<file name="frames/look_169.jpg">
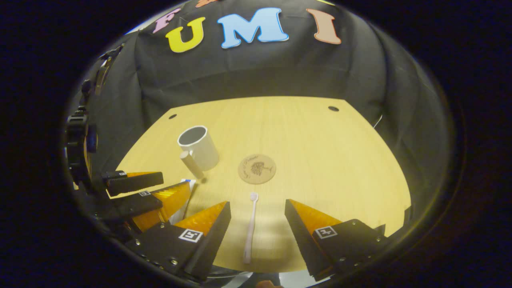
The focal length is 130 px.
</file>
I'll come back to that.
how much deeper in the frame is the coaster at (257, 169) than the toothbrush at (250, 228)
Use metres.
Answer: 0.092 m
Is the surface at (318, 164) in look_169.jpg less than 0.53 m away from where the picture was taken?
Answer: Yes
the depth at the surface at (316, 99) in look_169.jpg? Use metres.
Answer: 0.571 m
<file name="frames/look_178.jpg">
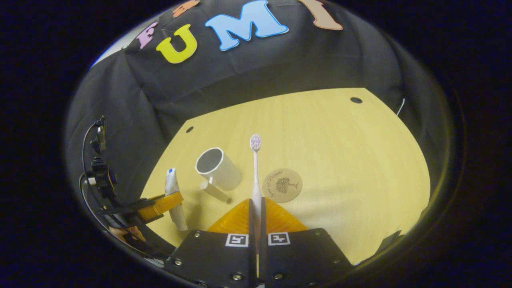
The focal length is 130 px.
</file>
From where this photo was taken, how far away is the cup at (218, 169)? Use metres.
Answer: 0.220 m
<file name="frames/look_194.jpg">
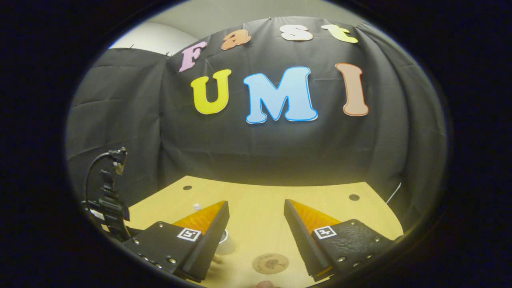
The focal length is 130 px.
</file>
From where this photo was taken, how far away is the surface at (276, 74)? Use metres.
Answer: 0.546 m
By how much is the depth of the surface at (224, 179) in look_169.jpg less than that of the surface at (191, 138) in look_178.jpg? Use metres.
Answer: 0.278 m
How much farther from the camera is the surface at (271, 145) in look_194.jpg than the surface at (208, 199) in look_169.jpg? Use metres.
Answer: 0.408 m
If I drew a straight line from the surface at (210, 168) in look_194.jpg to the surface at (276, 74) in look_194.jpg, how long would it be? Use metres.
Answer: 0.744 m
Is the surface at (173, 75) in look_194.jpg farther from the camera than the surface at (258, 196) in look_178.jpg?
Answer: Yes
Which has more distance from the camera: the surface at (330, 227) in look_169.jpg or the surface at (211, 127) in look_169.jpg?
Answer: The surface at (211, 127) in look_169.jpg
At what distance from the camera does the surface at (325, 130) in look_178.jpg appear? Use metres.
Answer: 0.313 m
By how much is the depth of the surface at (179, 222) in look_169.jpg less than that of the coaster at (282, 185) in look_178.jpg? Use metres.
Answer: 0.161 m
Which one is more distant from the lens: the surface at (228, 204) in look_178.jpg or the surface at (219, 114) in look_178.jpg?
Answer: The surface at (219, 114) in look_178.jpg
